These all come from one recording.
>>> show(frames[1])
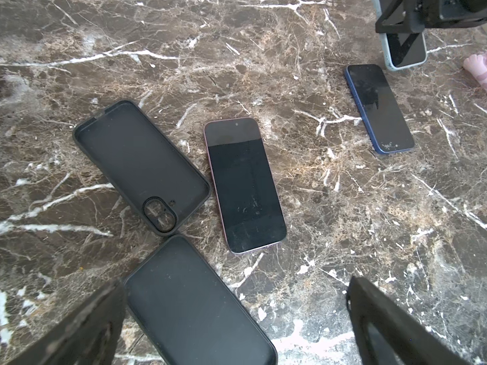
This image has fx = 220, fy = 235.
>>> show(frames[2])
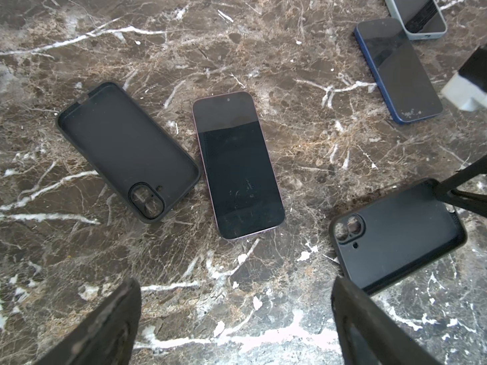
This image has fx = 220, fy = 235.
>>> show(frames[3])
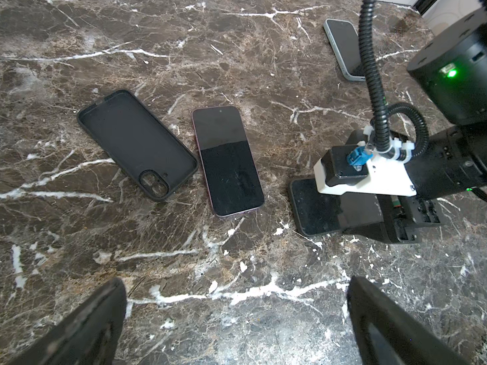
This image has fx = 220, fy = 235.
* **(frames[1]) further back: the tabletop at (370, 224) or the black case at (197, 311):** The tabletop.
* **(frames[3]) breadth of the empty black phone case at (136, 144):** 75 millimetres.
